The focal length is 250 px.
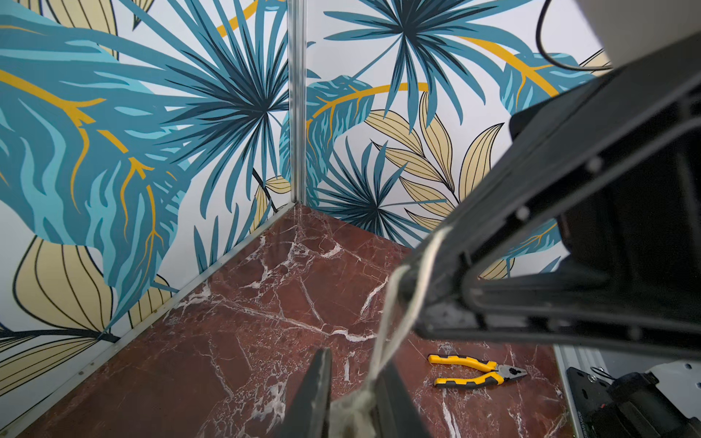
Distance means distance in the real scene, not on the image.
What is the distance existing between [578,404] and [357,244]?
1.663 ft

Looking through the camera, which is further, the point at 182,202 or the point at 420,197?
the point at 420,197

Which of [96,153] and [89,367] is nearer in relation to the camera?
[96,153]

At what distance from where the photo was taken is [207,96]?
452mm

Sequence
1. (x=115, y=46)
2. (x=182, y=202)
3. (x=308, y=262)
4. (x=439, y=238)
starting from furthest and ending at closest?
(x=308, y=262) → (x=182, y=202) → (x=115, y=46) → (x=439, y=238)

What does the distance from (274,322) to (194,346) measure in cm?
13.2

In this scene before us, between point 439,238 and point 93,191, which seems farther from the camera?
point 93,191

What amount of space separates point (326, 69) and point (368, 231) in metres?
0.416

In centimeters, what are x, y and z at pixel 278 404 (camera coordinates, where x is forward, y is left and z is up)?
(37.1, 10.9, -26.4)

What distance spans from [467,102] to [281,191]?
0.549 metres

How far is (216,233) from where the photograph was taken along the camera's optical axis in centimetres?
57.0

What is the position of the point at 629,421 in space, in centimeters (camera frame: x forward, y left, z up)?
(33.3, -37.9, -25.9)

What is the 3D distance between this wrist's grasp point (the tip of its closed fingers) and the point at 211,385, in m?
0.402

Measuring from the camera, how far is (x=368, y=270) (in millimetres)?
604

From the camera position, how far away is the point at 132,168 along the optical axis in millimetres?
375

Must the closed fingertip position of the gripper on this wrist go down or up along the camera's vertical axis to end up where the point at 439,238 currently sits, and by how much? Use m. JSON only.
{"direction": "up", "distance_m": 0.046}

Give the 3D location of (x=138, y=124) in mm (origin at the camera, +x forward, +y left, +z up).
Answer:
(366, 316, 131)

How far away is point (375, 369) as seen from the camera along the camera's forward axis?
8.0cm

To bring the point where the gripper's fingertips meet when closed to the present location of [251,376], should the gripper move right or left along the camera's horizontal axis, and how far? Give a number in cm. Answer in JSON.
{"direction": "left", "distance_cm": 16.0}

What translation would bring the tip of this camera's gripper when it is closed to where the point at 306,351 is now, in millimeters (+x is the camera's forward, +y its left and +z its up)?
(341, 78, -171)

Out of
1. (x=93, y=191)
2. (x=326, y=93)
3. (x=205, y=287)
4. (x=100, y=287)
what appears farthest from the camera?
(x=326, y=93)

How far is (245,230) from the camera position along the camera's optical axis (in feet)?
2.156

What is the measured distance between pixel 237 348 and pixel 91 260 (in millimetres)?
248

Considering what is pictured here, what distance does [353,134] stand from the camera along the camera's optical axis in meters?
0.663

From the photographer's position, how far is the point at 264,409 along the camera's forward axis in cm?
36.4

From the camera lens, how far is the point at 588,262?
0.078m

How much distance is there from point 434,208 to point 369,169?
20.4cm
